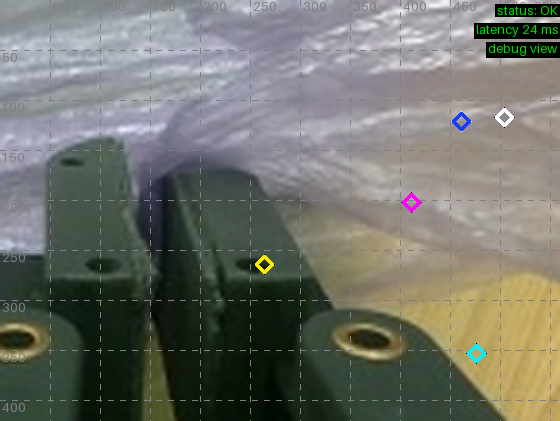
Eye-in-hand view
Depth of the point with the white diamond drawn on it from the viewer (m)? 0.117 meters
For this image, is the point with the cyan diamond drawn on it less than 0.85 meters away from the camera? yes
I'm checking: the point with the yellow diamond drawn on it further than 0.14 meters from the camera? no
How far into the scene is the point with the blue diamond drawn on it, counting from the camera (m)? 0.115 meters
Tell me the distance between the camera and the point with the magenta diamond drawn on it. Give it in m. 0.112 meters
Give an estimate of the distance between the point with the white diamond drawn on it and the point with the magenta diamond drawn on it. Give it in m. 0.017 meters
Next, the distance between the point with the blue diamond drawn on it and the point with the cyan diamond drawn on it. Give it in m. 0.253 meters
